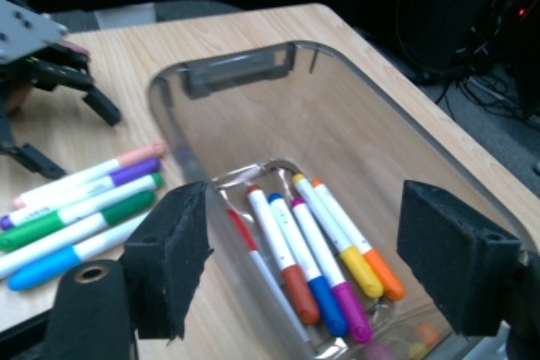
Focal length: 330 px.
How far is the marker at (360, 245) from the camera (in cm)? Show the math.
Actual size ≈ 13.3 cm
Endpoints: (312, 180), (400, 298)
Size in the image = sqrt((400 - 312)^2 + (298 - 180)^2) = 147 px
Depth = focal length * actual size / size in the image = 330 * 13.3 / 147 = 29.9 cm
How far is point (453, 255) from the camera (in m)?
0.075
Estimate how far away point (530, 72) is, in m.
1.564
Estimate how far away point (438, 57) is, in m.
1.530
